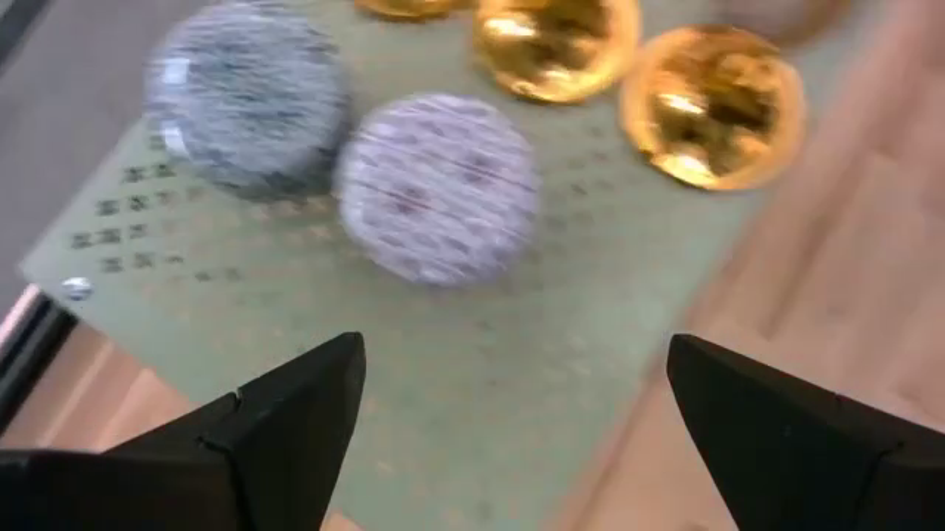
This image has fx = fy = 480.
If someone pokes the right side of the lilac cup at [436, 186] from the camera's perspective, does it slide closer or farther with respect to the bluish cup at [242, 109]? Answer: closer
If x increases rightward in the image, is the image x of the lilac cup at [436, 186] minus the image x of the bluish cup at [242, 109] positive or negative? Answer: positive
